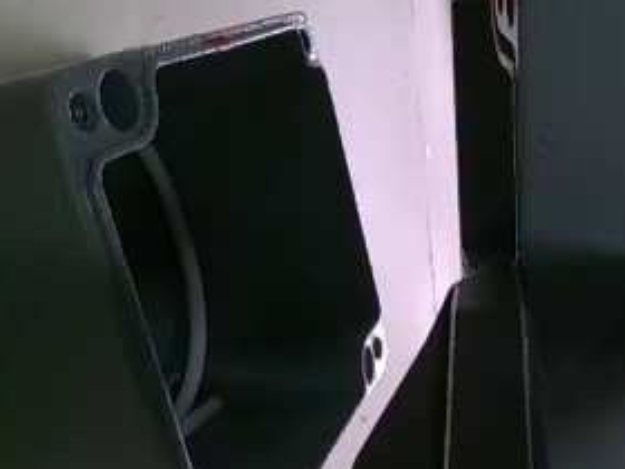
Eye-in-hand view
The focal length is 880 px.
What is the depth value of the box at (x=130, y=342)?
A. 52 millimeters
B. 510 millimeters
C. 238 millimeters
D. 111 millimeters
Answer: D
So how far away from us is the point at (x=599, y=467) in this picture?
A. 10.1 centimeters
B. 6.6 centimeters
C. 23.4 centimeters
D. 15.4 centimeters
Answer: A
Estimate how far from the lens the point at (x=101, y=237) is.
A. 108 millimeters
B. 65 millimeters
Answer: A
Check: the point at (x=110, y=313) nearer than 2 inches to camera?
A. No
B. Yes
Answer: A
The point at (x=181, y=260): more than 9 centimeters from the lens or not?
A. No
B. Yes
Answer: B
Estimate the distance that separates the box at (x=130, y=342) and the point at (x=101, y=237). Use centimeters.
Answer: 1.3 centimeters.
